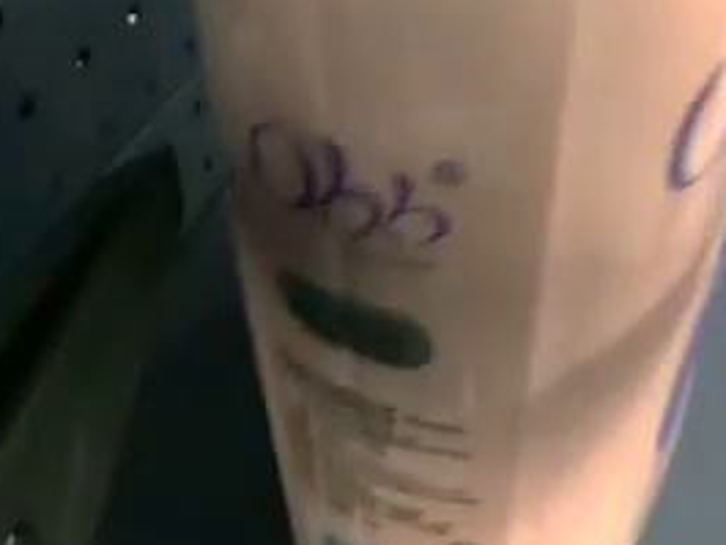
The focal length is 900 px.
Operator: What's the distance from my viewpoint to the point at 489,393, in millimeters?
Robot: 125
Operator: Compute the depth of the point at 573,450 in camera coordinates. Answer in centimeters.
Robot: 13.8
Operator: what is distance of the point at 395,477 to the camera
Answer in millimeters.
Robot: 144
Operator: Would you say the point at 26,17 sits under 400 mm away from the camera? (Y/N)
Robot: Y
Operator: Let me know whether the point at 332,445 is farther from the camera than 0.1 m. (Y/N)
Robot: Y
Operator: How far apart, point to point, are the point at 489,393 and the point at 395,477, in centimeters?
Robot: 2.7
